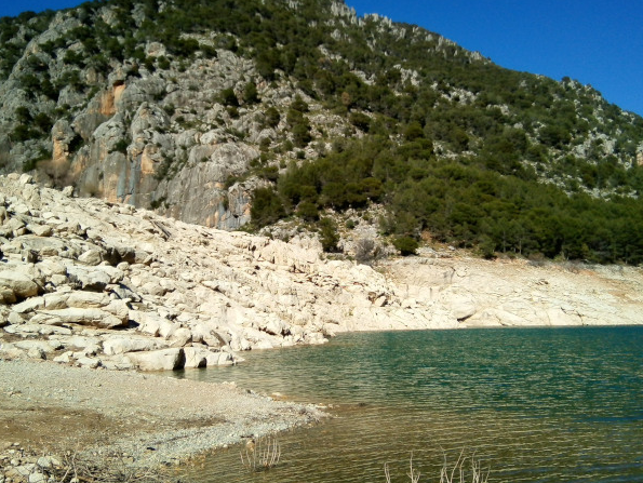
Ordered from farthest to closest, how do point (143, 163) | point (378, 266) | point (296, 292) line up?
1. point (143, 163)
2. point (378, 266)
3. point (296, 292)

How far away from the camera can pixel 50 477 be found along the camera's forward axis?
7.71 metres

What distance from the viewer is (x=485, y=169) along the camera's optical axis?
7646 centimetres

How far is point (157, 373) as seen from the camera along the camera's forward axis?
1854cm

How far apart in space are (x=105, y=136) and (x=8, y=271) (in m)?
56.2

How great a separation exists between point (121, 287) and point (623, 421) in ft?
65.3

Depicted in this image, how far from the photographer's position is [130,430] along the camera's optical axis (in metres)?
11.0

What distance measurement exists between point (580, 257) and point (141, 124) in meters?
56.2

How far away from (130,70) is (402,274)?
51471 mm

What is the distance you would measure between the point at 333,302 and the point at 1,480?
35.2 meters

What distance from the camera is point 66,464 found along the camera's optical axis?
26.9ft

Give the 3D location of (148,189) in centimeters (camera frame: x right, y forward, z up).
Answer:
(-2189, 6876, 662)

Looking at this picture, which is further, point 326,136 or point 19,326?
point 326,136

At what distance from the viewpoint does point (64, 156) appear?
2878 inches

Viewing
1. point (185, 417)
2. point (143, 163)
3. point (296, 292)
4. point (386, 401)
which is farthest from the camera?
point (143, 163)

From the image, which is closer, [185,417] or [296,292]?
[185,417]

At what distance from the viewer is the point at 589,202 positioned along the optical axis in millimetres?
70268

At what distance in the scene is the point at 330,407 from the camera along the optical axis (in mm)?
14401

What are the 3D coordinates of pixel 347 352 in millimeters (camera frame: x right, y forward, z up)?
(1298, 26995, -5508)

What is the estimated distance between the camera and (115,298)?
22440 millimetres

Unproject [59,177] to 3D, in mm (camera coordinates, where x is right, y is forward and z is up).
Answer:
(-34905, 72641, 8564)

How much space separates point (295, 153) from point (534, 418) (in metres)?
62.2
